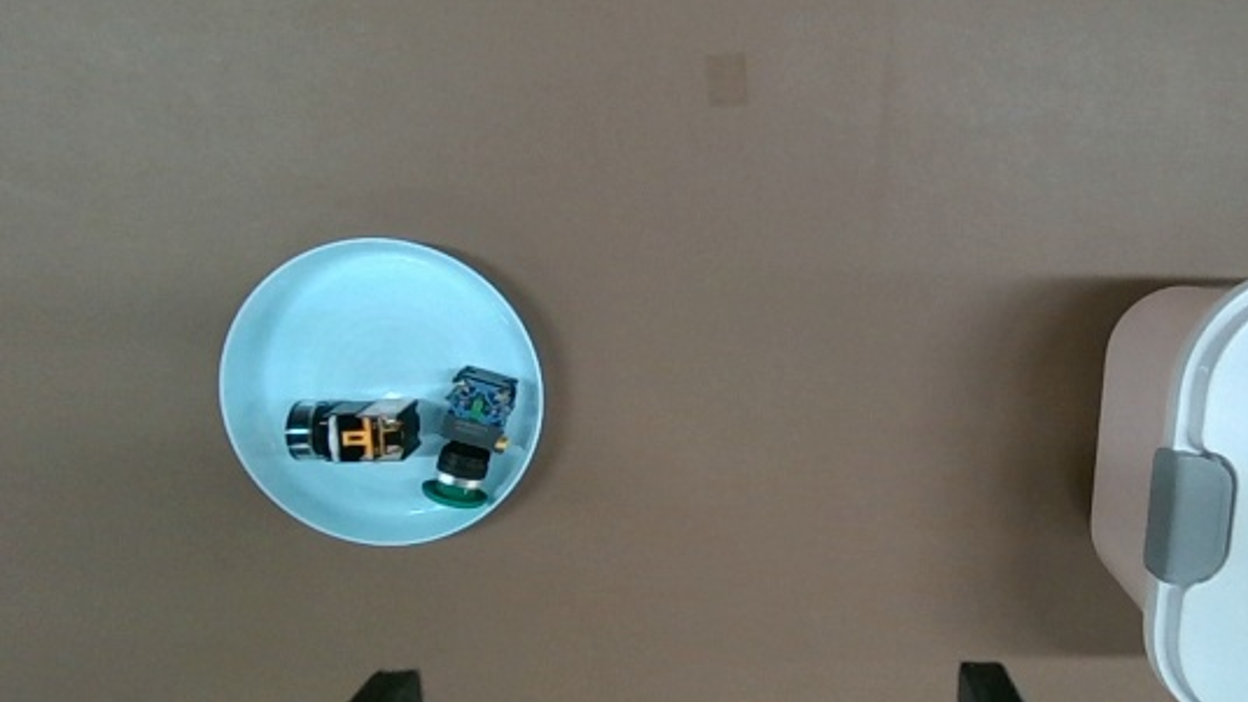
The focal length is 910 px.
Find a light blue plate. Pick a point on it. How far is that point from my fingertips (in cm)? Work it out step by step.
Where the fingertips would meet: pixel (697, 683), depth ≈ 16.4 cm
Light blue plate: pixel (365, 318), depth ≈ 53.4 cm
Forward = object depth - fingertip depth = 53.4 - 16.4 = 37.0 cm
Right of the fingertips ≈ -22.0 cm
Down from the fingertips ≈ -7.6 cm
Straight-line distance = √(forward² + right² + down²) = √(37.0² + (-22.0)² + (-7.6)²) = 43.7 cm
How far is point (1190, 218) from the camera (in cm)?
55.8
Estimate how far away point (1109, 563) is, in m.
0.56
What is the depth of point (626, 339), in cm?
54.8
